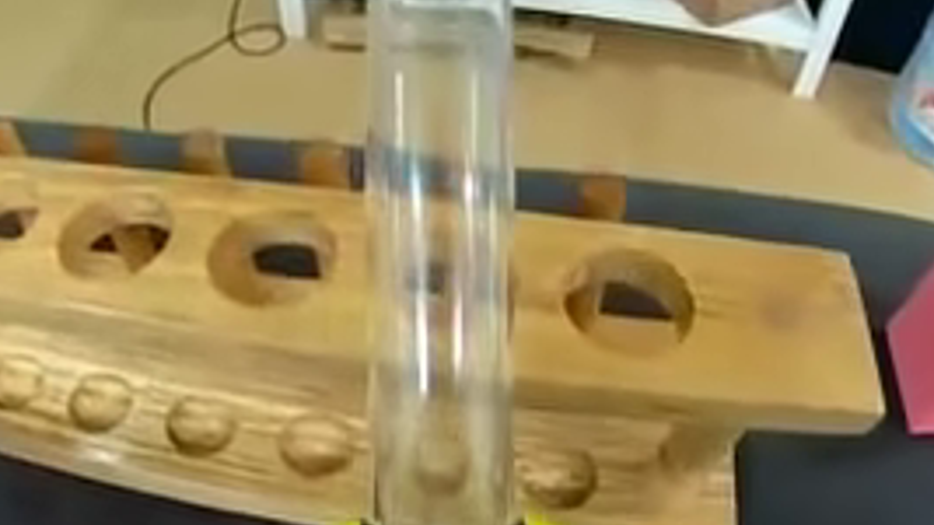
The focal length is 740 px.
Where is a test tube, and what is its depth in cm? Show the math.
Location: (439, 292)
Endpoints: (376, 477), (508, 477)
Size in pixels = 508 - 376 = 132 px
Real size ≈ 1.8 cm
Depth = focal length · real size / size in pixels = 740 · 1.8 / 132 = 10.1 cm
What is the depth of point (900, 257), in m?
0.24
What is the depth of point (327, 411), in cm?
17.4
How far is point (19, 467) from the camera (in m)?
0.18
